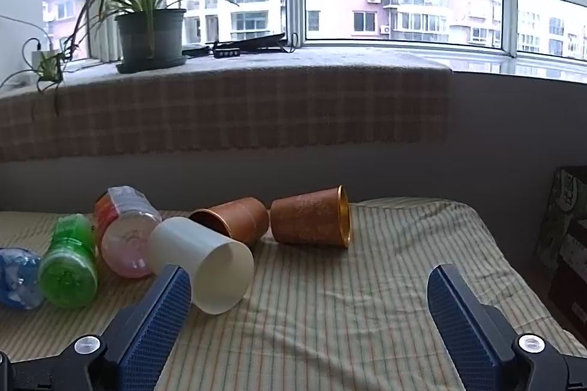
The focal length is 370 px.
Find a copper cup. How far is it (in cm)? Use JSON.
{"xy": [304, 220], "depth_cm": 40.8}
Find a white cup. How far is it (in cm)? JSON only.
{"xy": [218, 263], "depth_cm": 33.0}
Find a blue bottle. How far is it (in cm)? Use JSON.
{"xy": [1, 274], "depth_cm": 26.8}
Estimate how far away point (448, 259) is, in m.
0.394
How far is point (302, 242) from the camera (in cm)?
42.1
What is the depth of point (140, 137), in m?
0.581
